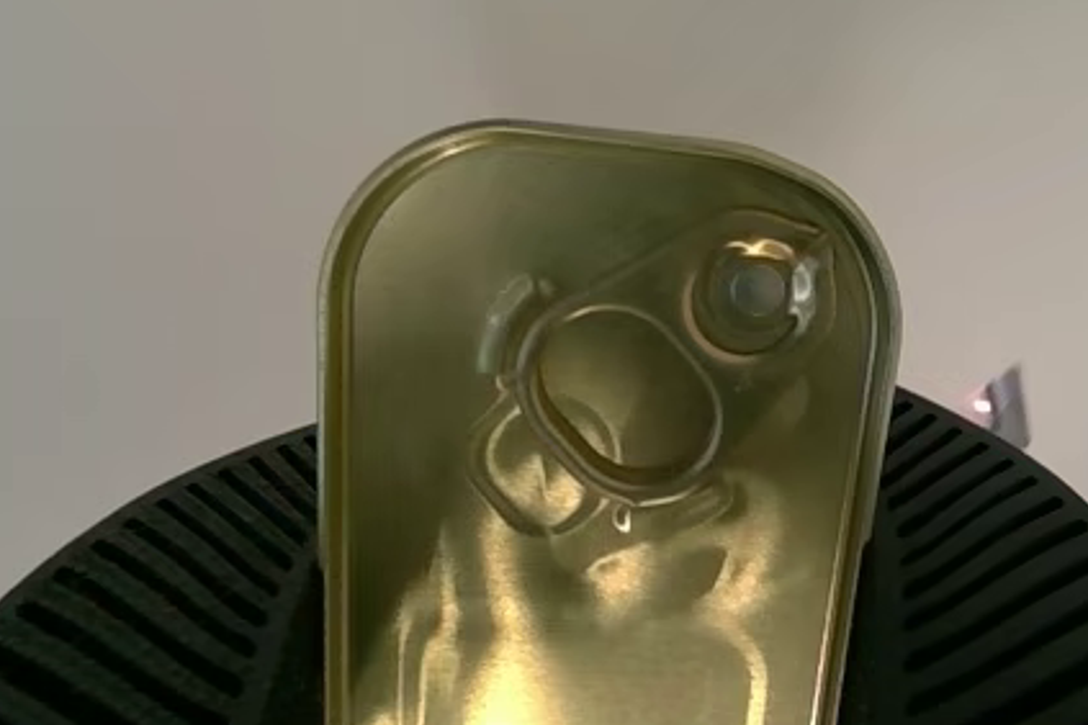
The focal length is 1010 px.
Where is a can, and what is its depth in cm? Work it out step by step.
Pixel: (610, 348)
Edges: (321, 546), (849, 598)
Span in the image = √((849 - 321)² + (598 - 546)²) = 531 px
Real span ≈ 5.3 cm
Distance from the camera = focal length × real span / span in the image = 1010 × 5.3 / 531 = 10.1 cm
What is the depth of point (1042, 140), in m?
0.30
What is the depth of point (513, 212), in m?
0.10
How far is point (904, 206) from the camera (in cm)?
29.2
